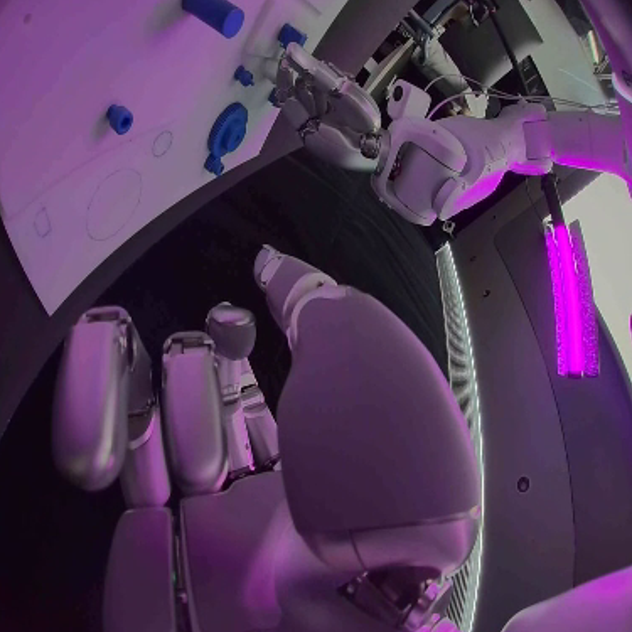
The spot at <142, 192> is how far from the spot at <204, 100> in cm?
Approx. 9.5 centimeters.
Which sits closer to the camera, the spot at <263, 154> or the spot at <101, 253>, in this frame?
The spot at <101, 253>.
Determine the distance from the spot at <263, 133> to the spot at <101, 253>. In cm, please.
Approx. 30.5 centimeters.
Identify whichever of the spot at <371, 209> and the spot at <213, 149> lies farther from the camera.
The spot at <371, 209>.
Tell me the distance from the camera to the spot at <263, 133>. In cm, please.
Approx. 34.7 centimeters.
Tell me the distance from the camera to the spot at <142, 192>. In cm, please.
Approx. 17.1 centimeters.
